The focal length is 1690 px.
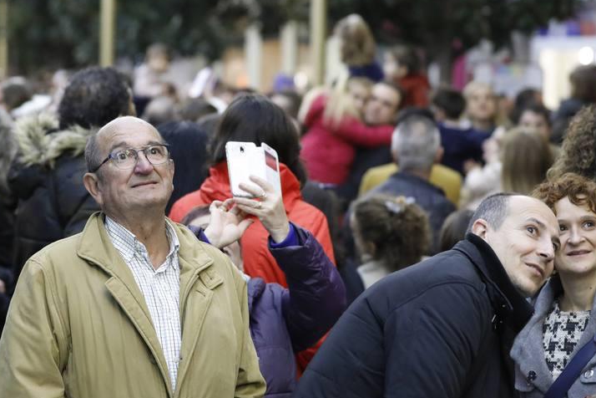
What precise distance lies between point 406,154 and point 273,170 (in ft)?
11.9

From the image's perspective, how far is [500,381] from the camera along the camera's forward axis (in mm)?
4828

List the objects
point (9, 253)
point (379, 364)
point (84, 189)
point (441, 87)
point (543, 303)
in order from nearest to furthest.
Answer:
point (379, 364) → point (543, 303) → point (84, 189) → point (9, 253) → point (441, 87)

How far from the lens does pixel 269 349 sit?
5810 mm

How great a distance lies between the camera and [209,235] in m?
5.66

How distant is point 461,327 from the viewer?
458 cm

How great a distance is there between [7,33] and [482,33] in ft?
64.5

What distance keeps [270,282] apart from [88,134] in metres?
1.80

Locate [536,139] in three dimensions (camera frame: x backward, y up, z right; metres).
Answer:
(-8.52, 0.30, 1.19)

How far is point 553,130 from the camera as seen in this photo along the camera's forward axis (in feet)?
36.4

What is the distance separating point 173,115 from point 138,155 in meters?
7.55

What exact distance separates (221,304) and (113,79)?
8.80 feet

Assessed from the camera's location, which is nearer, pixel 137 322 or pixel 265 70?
pixel 137 322

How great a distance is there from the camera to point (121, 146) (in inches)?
202

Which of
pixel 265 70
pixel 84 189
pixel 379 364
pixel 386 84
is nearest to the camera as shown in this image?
pixel 379 364

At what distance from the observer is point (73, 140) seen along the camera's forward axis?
7535 mm

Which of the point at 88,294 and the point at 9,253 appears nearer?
the point at 88,294

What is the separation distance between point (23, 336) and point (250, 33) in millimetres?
47579

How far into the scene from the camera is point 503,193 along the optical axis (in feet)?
16.7

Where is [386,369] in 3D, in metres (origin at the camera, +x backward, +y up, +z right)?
(-4.61, -0.46, 0.24)

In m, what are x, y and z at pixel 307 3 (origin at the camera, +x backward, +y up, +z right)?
(-23.82, 2.74, 0.13)

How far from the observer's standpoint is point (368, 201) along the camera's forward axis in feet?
26.8

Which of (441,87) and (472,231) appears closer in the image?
(472,231)
